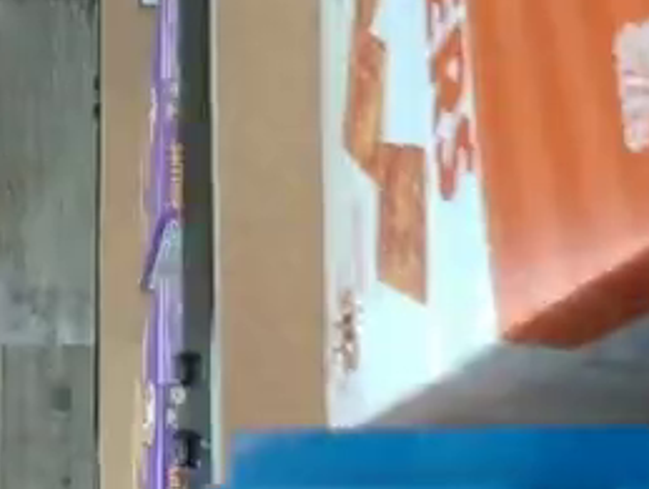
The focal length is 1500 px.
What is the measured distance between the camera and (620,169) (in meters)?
0.170

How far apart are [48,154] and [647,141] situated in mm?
946

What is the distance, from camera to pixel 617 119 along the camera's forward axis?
17.0 centimetres

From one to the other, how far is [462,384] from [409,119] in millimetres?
47

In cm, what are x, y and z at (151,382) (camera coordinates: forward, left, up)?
(81.9, 9.4, -7.5)

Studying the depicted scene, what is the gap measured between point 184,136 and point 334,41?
78 mm

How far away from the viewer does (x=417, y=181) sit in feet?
0.846

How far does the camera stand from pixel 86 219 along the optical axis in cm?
107.1

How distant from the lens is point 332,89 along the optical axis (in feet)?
1.116

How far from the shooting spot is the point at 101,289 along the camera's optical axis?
1.001m

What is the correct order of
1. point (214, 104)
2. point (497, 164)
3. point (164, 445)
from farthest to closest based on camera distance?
point (164, 445)
point (214, 104)
point (497, 164)

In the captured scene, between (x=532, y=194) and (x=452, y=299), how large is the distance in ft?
0.141

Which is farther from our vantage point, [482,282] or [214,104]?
[214,104]

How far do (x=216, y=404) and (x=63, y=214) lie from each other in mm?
745

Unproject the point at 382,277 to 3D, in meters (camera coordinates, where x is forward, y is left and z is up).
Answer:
(0.286, -0.011, -0.006)

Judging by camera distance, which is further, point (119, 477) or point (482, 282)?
point (119, 477)

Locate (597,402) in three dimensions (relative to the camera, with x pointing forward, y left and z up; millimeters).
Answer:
(265, -47, -27)

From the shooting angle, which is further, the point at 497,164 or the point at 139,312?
the point at 139,312

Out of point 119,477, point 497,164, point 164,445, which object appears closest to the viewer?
point 497,164

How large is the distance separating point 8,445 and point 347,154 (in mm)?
755

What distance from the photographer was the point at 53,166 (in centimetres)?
107.6

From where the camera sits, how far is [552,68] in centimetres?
19.0

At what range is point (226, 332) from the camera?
1.123 ft
